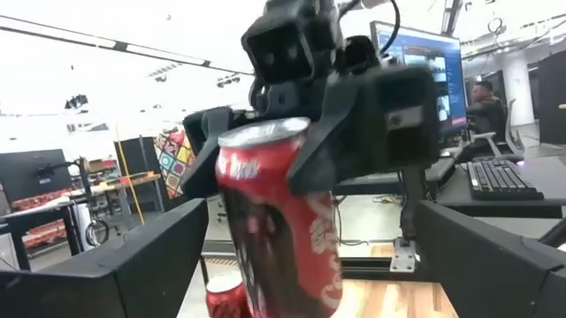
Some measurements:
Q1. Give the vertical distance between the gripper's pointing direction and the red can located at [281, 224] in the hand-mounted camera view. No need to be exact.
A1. Down 26 millimeters

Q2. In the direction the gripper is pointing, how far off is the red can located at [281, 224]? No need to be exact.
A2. 32 millimeters

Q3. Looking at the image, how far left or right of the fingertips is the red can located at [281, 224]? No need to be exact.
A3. Left 12 millimeters

